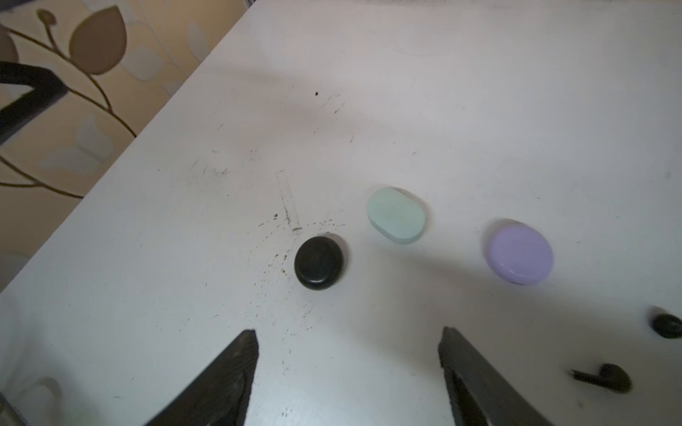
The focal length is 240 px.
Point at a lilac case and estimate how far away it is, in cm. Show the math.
Location: (518, 254)
Opposite edges: (503, 278), (531, 228)
Apparent span = √((531 − 503)² + (278 − 228)²) = 57 px
Real span ≈ 4.8 cm
Distance from the camera = focal length × real span ÷ apparent span = 240 × 4.8 ÷ 57 = 20.2 cm
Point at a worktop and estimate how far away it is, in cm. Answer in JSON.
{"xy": [443, 110], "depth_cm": 30.6}
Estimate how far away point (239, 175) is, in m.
0.319
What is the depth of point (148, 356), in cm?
23.8
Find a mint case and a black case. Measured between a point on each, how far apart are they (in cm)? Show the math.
Mint case: at (396, 215), depth ≈ 22.9 cm
Black case: at (319, 262), depth ≈ 22.8 cm
Difference across the image ≈ 8.4 cm
Depth difference = 22.9 − 22.8 = 0.1 cm
Total distance = √(difference across the image² + depth difference²) = √(8.4² + 0.1²) = 8.4 cm
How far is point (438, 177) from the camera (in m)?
0.266
